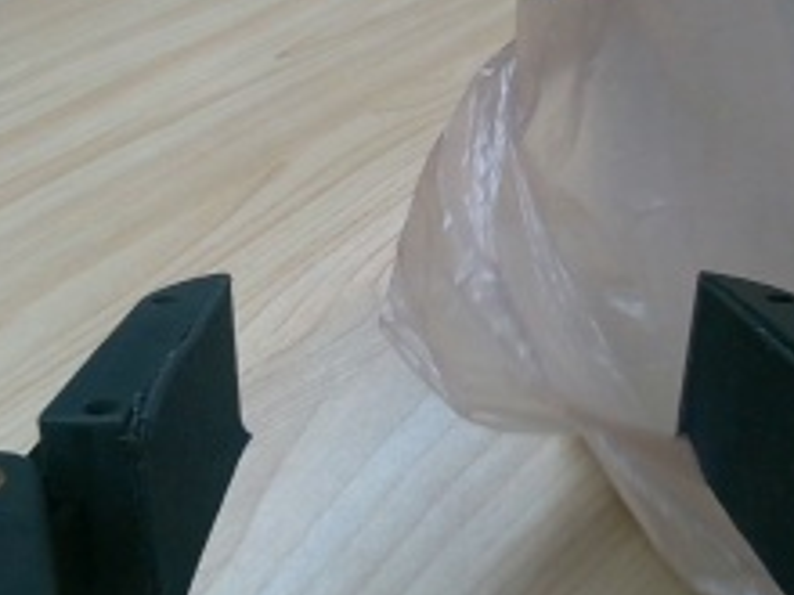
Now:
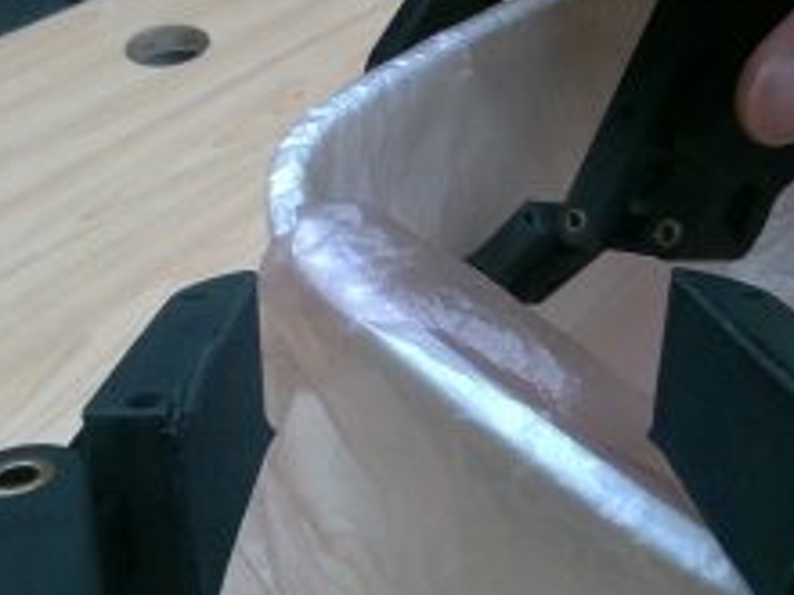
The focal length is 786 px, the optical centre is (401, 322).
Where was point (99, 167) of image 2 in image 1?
[294, 11]
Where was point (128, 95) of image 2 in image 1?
out of view
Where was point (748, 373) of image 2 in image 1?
on the gripper
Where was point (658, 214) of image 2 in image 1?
moved
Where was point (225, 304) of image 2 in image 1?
on the gripper
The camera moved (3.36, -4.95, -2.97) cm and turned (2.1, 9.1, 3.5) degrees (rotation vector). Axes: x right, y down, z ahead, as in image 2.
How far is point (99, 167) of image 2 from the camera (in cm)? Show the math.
Match in image 1: (294, 11)
Lens distortion: small
With the camera's turn undone = (294, 11) rotated by (-2.1, -9.1, -3.5) degrees = (147, 44)
Parallax in y = 44 - 167 = -123 px
Pixels from centre = 44 - 322 = -278 px
Depth = (focal length * move down - pixels from centre * move ahead) / parallax = (786 * (-4.95) - (-278) * (-2.97)) / (-123) = (-3890.7 - 825.66) / (-123) = -4716.36 / (-123) = 38.3 cm
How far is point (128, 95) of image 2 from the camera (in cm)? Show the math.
Match in image 1: out of view, so can't triangulate
Estimated depth ≈ 42.5 cm
